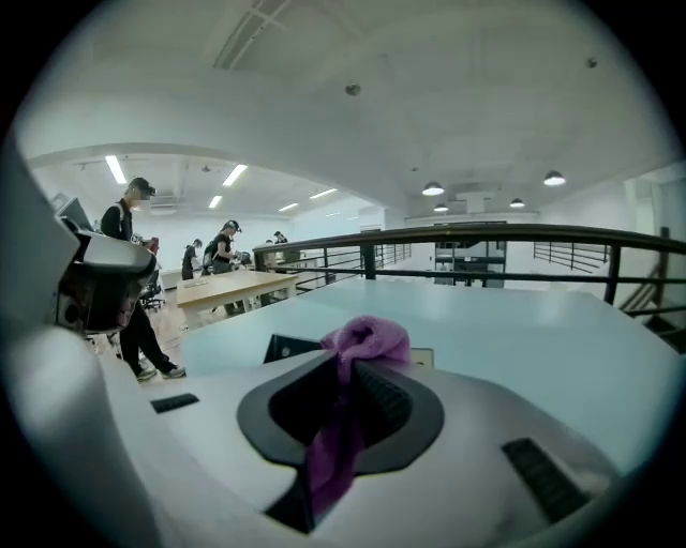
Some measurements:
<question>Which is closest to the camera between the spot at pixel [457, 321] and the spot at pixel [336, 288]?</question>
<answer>the spot at pixel [457, 321]</answer>
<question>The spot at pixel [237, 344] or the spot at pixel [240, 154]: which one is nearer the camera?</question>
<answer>the spot at pixel [237, 344]</answer>
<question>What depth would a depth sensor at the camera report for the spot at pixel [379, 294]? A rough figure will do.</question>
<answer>about 637 millimeters</answer>
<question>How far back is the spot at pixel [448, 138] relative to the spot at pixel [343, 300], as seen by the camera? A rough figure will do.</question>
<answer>about 1941 millimeters</answer>
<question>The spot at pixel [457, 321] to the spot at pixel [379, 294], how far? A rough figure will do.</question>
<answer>about 321 millimeters</answer>
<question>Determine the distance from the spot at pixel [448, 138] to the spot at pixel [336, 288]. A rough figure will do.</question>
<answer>about 4135 millimeters</answer>
